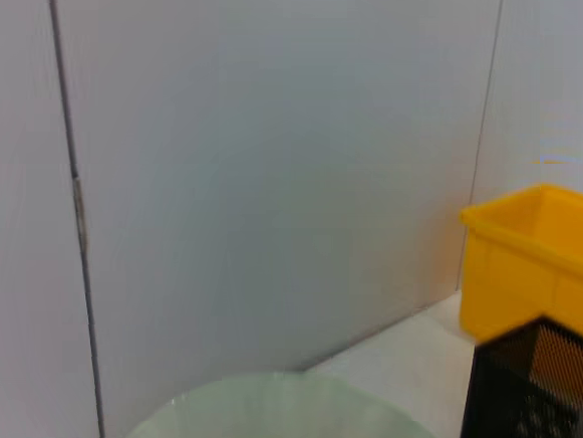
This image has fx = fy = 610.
A straight line from the fruit plate @ 284,418 to the pen holder @ 544,393 would be 17.4 cm long.
Between the fruit plate @ 284,418 and the pen holder @ 544,393, the one that lies farther from the camera is the fruit plate.
The range from the camera to the point at 273,399 is 43.6 cm.
Of the point at 513,201 and the point at 72,363, nearest the camera position is the point at 72,363.
Of the trash can @ 533,272 and the point at 434,329, the shallower in depth is the trash can @ 533,272.
A string stretched from the point at 513,201 to the trash can @ 533,272 would measure 10.3 cm.
As far as I can tell, the point at 578,69 is 69.5 cm from the camera.
